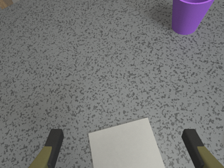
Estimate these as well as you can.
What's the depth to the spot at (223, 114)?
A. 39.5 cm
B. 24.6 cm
B

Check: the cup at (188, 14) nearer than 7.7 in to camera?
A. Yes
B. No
B

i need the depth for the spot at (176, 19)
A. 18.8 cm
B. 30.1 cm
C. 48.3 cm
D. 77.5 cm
B

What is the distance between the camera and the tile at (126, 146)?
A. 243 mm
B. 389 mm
A

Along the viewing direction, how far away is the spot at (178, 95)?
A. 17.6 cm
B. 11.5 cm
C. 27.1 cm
C

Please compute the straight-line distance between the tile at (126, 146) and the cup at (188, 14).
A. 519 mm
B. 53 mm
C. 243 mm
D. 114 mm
C

